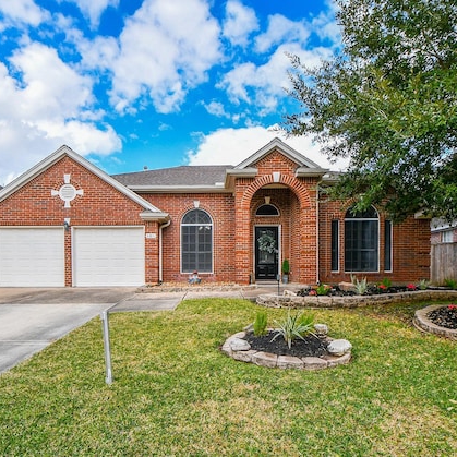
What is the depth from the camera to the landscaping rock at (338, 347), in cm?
423.4
